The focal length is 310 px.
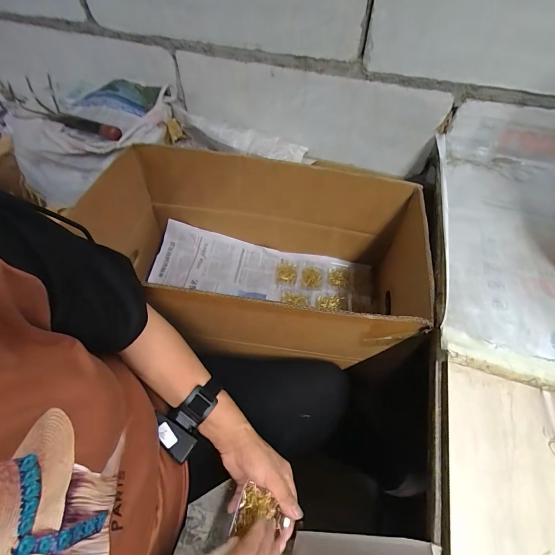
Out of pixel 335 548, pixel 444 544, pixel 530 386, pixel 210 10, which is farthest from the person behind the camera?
pixel 210 10

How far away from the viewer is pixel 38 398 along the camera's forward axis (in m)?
0.208

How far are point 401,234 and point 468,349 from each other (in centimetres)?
35.5

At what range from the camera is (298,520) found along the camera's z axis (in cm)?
38.1

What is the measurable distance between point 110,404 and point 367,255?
65.7cm

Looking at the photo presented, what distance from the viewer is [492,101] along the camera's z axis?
579mm

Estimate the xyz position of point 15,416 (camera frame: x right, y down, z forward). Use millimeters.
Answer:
(-164, 87, 194)

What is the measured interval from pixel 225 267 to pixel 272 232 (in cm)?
14.8

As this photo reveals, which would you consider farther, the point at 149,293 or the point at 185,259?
the point at 185,259

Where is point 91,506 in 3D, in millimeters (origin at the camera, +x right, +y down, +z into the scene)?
(-145, 178, 241)

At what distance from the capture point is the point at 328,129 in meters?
0.699

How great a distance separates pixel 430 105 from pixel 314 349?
1.739 feet

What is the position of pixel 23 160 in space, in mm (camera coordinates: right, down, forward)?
(-535, -247, 653)

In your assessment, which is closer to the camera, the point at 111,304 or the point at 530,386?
the point at 111,304

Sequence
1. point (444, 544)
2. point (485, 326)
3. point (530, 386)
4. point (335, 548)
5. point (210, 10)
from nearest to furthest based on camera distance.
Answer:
1. point (444, 544)
2. point (335, 548)
3. point (530, 386)
4. point (485, 326)
5. point (210, 10)

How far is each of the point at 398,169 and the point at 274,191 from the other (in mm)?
310

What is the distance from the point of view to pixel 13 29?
0.790 m

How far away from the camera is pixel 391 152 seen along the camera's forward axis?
71.1cm

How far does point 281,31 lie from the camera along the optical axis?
0.578m

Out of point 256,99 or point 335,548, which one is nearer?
point 335,548

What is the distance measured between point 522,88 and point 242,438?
751 millimetres

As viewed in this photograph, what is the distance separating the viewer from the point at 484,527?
11.22 inches

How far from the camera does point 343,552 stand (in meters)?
0.322
